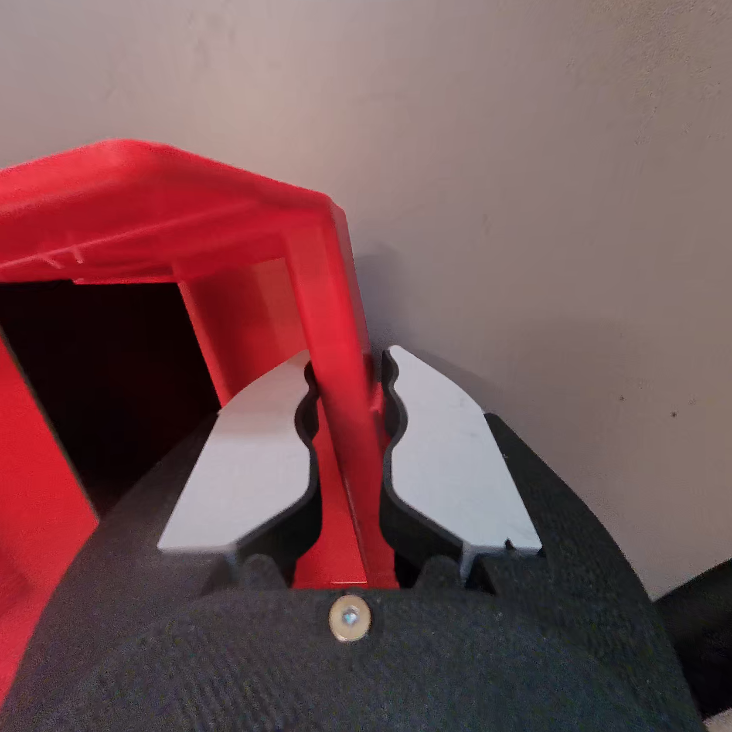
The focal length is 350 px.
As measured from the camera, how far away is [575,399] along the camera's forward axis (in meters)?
0.156

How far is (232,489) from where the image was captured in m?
0.071

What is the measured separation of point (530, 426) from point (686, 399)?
0.060 meters

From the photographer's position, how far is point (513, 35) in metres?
0.119

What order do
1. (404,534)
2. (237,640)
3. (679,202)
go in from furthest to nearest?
(679,202) > (404,534) > (237,640)

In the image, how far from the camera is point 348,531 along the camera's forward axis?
17.9cm

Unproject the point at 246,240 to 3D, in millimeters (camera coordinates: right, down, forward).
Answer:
(-36, -37, 105)

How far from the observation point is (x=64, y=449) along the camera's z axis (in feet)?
0.315

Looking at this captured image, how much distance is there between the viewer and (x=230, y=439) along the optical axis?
8.4cm

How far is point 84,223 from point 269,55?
0.104 m

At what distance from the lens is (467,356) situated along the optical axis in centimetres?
15.5

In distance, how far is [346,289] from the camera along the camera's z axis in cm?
10.2

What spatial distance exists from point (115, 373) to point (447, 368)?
0.128 m

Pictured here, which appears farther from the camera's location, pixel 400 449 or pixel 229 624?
pixel 400 449

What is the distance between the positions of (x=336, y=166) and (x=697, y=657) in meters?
0.276

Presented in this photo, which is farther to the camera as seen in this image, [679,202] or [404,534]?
[679,202]

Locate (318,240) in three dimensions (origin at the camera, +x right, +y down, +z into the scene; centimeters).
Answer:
(-1.3, -3.4, 9.7)

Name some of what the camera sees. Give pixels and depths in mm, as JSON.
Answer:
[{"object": "red bin", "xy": [115, 213], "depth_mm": 65}, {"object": "grey table", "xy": [522, 141], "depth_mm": 128}]
